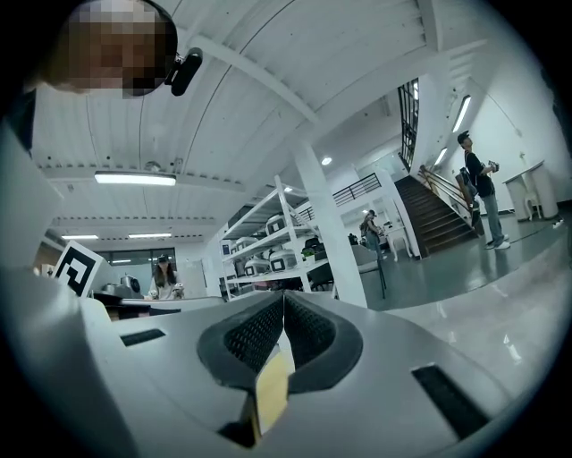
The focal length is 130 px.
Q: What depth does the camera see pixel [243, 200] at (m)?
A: 2.96 meters
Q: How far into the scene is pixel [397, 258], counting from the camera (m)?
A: 2.60 meters
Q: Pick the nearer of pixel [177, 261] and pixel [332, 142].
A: pixel [177, 261]
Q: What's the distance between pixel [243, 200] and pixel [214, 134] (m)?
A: 1.64 meters
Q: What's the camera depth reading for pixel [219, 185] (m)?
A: 2.30 meters
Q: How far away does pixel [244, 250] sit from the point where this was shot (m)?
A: 1.79 meters
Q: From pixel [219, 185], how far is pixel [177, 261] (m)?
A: 3.66 meters
